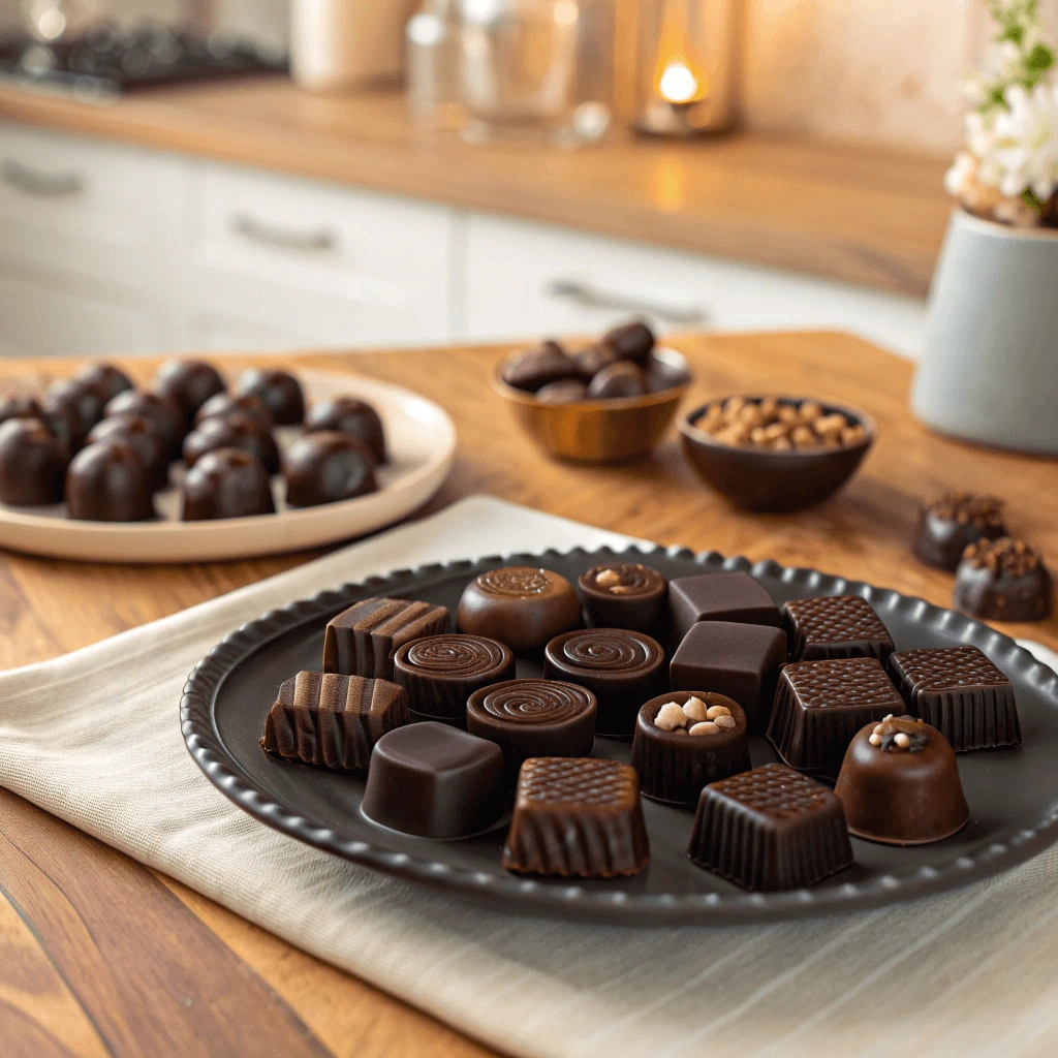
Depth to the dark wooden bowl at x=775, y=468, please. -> roughly 70.1 cm
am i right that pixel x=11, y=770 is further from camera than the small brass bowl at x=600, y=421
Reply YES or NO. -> NO
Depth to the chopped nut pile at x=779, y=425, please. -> roughly 72.5 cm
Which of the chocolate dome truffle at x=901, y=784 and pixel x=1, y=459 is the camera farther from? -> pixel x=1, y=459
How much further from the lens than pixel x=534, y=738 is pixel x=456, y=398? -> roughly 33.2 cm
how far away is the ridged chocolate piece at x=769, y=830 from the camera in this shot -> roughly 47.3 cm
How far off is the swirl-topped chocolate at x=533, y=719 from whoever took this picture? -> roughly 51.2 cm
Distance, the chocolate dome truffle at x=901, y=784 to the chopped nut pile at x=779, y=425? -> roughly 25.0 cm
